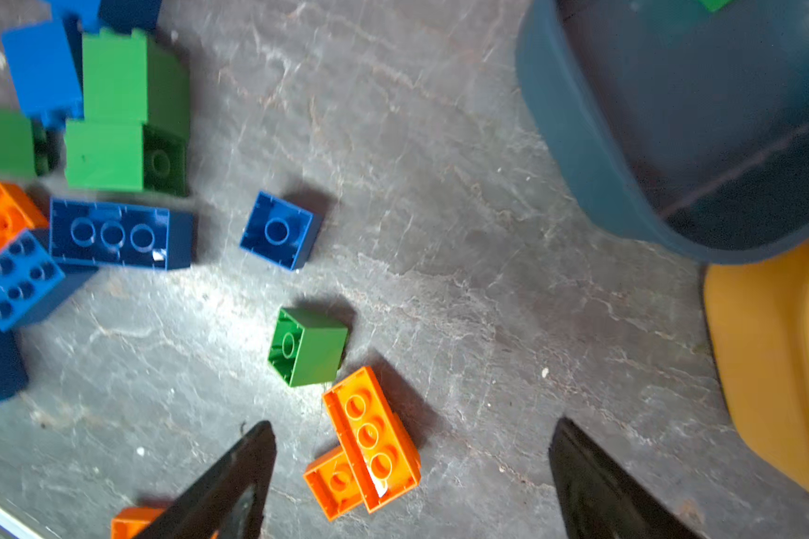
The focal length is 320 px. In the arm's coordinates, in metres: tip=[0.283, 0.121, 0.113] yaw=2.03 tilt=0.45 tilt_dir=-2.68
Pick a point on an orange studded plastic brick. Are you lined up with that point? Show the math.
Orange studded plastic brick: at (383, 457)
Spot straight below the gripper: (405, 344)
Gap right in the picture ≈ -0.013 m
Gap up in the picture ≈ -0.055 m
Picture right, in the arm's axes = (cos(yaw), sin(yaw)) = (cos(2.03), sin(2.03)) = (-0.443, 0.896)
Picture up, in the arm's axes = (-sin(yaw), cos(yaw)) = (-0.896, -0.443)
Move = gap right × picture right + gap up × picture up = -0.013 × (-0.443, 0.896) + (-0.055) × (-0.896, -0.443) = (0.055, 0.013) m
New position = tip + move = (0.283, 0.121) + (0.055, 0.013) = (0.338, 0.134) m
Length of the move = √(0.055² + 0.013²) = 0.057 m
Lined up (within 0.02 m)? 0.057 ≥ 0.02, so no
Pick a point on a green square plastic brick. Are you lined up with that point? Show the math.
Green square plastic brick: at (308, 336)
Spot straight below the gripper: (405, 344)
Gap right in the picture ≈ -0.051 m
Gap up in the picture ≈ 0.013 m
Picture right, in the arm's axes = (cos(yaw), sin(yaw)) = (cos(2.03), sin(2.03)) = (-0.443, 0.896)
Picture up, in the arm's axes = (-sin(yaw), cos(yaw)) = (-0.896, -0.443)
Move = gap right × picture right + gap up × picture up = -0.051 × (-0.443, 0.896) + 0.013 × (-0.896, -0.443) = (0.011, -0.051) m
New position = tip + move = (0.283, 0.121) + (0.011, -0.051) = (0.294, 0.070) m
Length of the move = √(0.011² + (-0.051)²) = 0.052 m
Lined up (within 0.02 m)? 0.052 ≥ 0.02, so no
